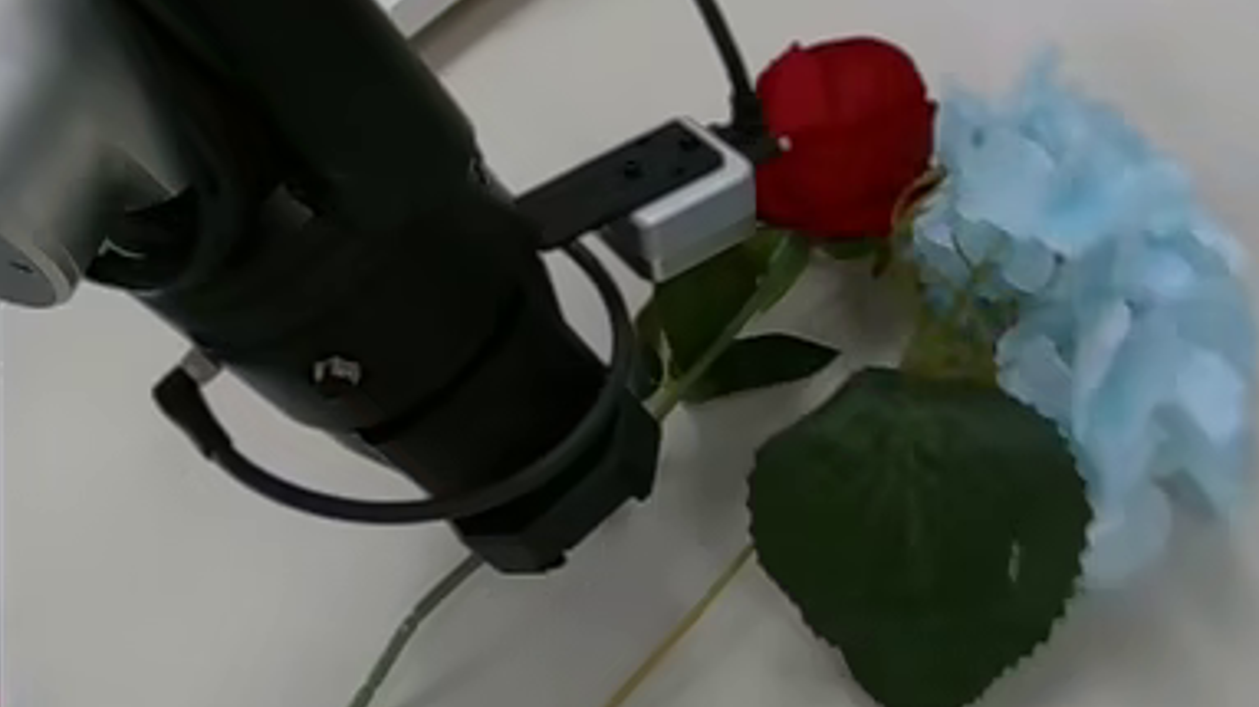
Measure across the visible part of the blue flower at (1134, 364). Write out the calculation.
Real size ≈ 13.0 cm
Endpoints: (977, 97), (1222, 514)
Size in the image = √((1222 - 977)² + (514 - 97)²) = 484 px
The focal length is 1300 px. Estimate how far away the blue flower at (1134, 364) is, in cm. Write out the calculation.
Distance from the camera = focal length · real size / size in the image = 1300 · 13.0 / 484 = 34.9 cm
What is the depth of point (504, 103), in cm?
63.8
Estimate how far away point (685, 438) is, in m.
0.46
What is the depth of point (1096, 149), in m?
0.34
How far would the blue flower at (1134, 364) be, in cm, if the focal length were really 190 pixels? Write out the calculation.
Distance from the camera = focal length · real size / size in the image = 190 · 13.0 / 484 = 5.1 cm
